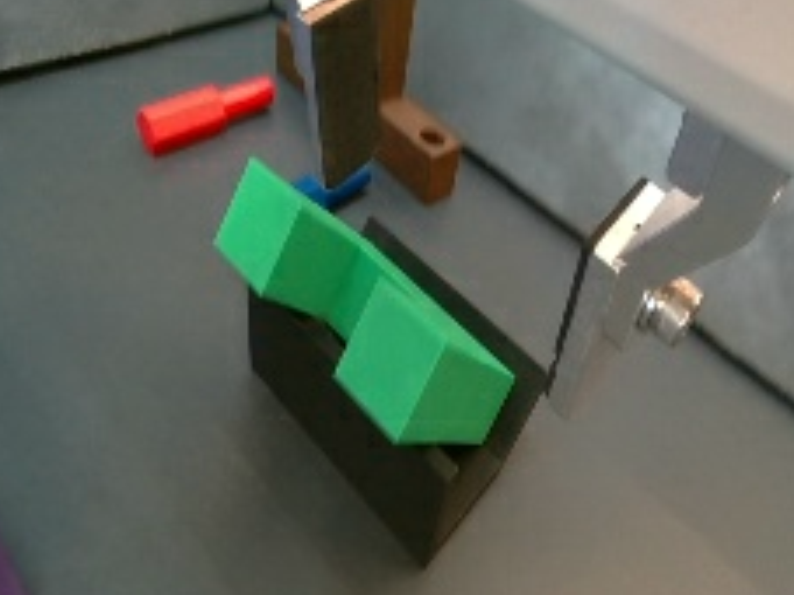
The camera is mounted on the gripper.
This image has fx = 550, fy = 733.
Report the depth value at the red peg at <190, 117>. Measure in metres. Maybe 0.373 metres.
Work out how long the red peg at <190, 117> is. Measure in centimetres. 10.3 centimetres end to end.
